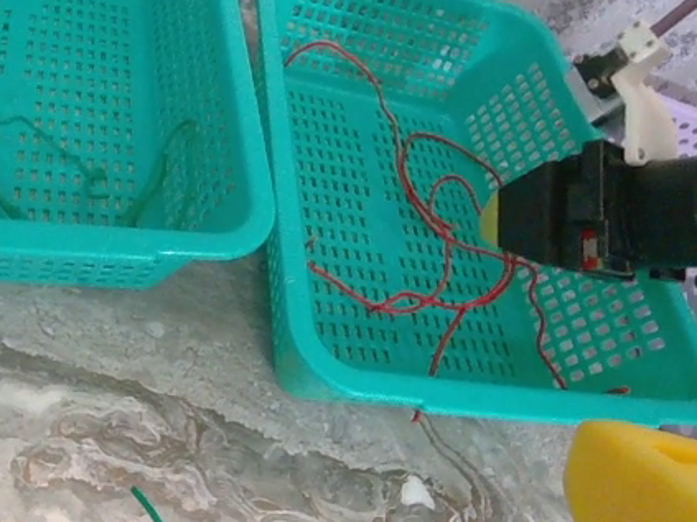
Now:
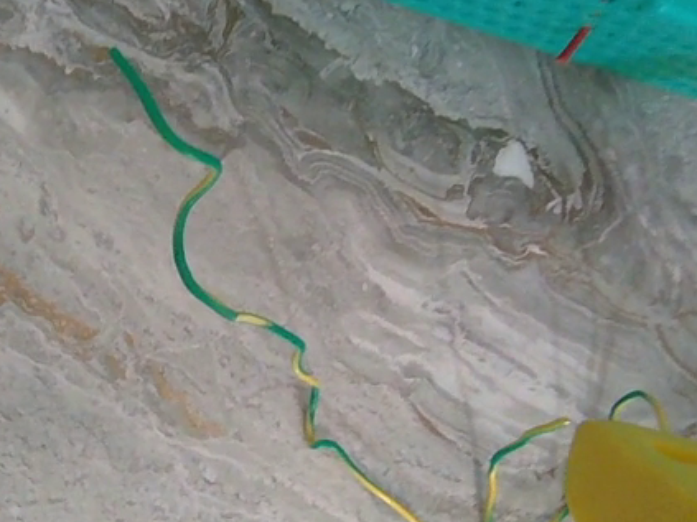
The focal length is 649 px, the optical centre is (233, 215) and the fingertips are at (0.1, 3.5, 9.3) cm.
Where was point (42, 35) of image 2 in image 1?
[81, 467]
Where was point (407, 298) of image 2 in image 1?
out of view
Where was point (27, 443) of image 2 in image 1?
out of view
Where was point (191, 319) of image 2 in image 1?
out of view
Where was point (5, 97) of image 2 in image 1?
[61, 515]
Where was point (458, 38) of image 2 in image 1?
[355, 410]
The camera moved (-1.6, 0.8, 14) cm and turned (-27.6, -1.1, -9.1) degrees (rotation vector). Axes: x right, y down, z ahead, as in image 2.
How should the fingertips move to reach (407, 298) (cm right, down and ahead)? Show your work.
Match in image 1: out of view, so can't triangulate
Estimated depth ≈ 24.5 cm
Right of the camera = (x - centre x) × depth / focal length = (407 - 233) × 24.5 / 649 = 6.6 cm
Down from the camera = (y - centre y) × depth / focal length = (298 - 215) × 24.5 / 649 = 3.1 cm
From the fingertips = (right, down, depth) - fingertips = (6.6, 3.1, 24.5) - (0.1, 3.5, 9.3) = (6.5, -0.4, 15.2) cm
Would closing now pinch that exact spot? no
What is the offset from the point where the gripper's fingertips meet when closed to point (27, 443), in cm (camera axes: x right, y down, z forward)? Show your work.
Match in image 1: out of view, so can't triangulate
Estimated depth ≈ 19.4 cm
Right of the camera = (x - centre x) × depth / focal length = (27 - 233) × 19.4 / 649 = -6.2 cm
Down from the camera = (y - centre y) × depth / focal length = (443 - 215) × 19.4 / 649 = 6.8 cm
From the fingertips = (right, down, depth) - fingertips = (-6.2, 6.8, 19.4) - (0.1, 3.5, 9.3) = (-6.3, 3.3, 10.1) cm
Would closing now pinch that exact spot? no
